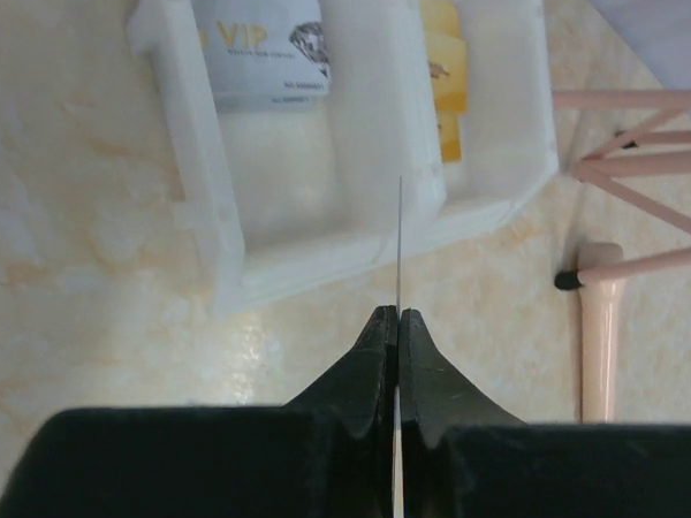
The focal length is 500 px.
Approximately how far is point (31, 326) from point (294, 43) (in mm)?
199

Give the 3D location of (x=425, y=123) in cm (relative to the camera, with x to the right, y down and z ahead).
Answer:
(4.4, -7.4, 26.8)

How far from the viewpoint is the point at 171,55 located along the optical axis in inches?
8.23

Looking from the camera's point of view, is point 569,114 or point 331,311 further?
point 569,114

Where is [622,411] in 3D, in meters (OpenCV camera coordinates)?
(0.330, 0.182, 0.560)

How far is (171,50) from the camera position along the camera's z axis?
20.7 centimetres

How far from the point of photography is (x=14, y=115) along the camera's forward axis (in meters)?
0.245

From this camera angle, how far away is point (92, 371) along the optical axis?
0.883ft

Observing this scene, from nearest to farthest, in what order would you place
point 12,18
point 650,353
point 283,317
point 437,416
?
1. point 437,416
2. point 12,18
3. point 283,317
4. point 650,353

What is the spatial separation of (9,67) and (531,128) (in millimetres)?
298

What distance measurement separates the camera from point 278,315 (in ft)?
1.053

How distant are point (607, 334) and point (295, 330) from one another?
0.321m

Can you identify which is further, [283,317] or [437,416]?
[283,317]

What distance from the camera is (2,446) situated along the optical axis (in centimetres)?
25.2

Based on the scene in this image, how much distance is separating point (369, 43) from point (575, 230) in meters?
0.317

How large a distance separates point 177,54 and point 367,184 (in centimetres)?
13.4

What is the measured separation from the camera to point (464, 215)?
344 millimetres

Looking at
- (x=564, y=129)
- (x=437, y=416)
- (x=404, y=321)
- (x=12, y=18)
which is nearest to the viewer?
(x=437, y=416)

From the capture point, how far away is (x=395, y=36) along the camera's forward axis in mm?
257

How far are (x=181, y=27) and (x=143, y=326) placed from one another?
0.155 metres

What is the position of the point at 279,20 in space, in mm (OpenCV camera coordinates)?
(-36, -132, 278)

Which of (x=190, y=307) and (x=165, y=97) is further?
(x=190, y=307)

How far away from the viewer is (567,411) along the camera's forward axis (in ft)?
1.627
